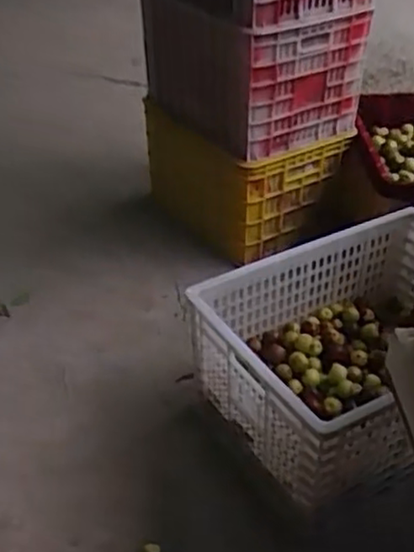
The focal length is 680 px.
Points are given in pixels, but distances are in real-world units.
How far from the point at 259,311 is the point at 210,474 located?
0.321 m

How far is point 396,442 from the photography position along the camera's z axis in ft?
3.362

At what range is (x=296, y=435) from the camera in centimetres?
98.0

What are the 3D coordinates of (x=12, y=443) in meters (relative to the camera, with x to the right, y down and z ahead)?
(-0.376, 0.324, 1.277)

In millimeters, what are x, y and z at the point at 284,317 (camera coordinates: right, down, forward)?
(153, 83, 1326)

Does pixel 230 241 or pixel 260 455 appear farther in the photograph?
pixel 230 241

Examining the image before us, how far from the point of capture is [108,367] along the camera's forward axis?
1458 mm

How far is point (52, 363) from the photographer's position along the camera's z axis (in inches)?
60.49

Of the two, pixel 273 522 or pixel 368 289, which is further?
pixel 368 289

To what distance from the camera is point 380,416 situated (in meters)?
0.962

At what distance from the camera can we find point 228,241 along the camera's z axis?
1735mm

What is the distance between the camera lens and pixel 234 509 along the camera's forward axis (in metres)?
1.077

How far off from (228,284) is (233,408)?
217 mm

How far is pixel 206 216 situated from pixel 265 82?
1.413 ft

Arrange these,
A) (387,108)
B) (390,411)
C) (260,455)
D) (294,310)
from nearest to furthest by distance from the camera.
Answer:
(390,411), (260,455), (294,310), (387,108)

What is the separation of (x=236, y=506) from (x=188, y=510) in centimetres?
8.1

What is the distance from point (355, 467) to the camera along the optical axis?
0.998 metres

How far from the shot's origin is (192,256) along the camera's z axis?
1809 millimetres

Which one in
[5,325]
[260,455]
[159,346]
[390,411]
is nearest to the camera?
[390,411]

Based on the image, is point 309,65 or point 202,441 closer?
point 202,441

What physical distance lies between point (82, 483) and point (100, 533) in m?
0.124

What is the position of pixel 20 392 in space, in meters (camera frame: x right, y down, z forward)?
(-0.391, 0.245, 1.400)

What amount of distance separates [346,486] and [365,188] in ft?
2.642
